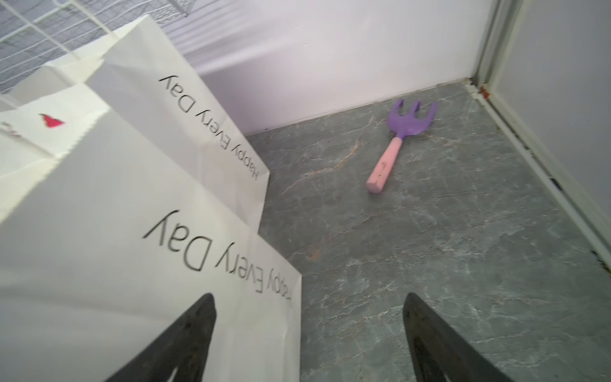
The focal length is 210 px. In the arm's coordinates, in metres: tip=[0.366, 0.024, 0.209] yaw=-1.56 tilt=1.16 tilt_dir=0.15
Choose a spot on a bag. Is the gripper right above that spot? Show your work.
Bag: at (138, 235)
Where the gripper would land: (359, 347)
Offset right in the picture ~ -0.086 m
Offset up in the picture ~ 0.030 m
Picture right, in the arm's axes = (cos(yaw), sin(yaw)) = (cos(-1.56), sin(-1.56)) = (0.011, -1.000)
Picture up, in the arm's axes = (-sin(yaw), cos(yaw)) = (1.000, 0.011)
Move = offset right * picture right + offset up * picture up = -0.086 * (0.011, -1.000) + 0.030 * (1.000, 0.011) = (0.029, 0.086) m
Goal = tip + move = (0.366, 0.024) + (0.029, 0.086) = (0.395, 0.110) m
Distance to move = sqrt(0.029**2 + 0.086**2) = 0.091 m
Lined up (within 0.02 m)? 0.091 >= 0.02, so no
